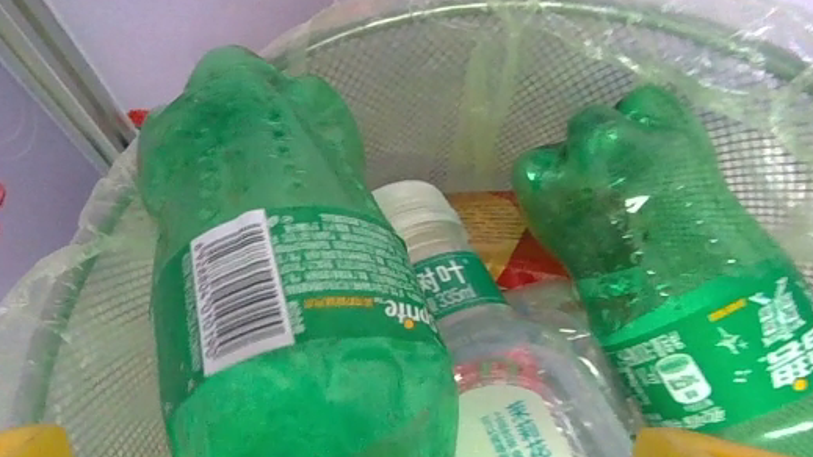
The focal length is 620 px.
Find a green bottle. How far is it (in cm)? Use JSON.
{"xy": [711, 327], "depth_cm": 16.8}
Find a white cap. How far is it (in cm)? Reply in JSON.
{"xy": [412, 204], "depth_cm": 19.0}
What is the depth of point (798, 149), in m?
0.182
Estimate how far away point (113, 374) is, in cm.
18.3
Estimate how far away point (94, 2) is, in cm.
39.1
